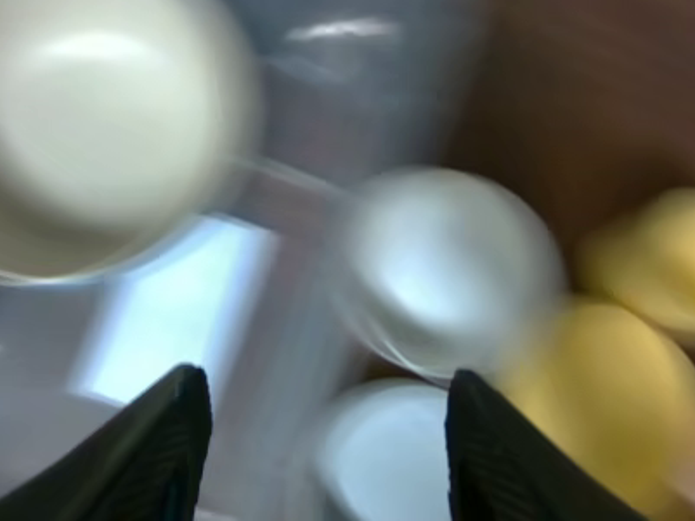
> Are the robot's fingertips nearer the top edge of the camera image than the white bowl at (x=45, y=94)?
No.
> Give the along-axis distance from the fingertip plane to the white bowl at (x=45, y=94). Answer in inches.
Close to 9.9 in.
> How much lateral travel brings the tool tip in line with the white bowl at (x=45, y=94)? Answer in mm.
It's 163 mm to the left.
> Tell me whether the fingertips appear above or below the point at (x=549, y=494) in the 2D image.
The fingertips appear above the point at (x=549, y=494) in the 2D image.
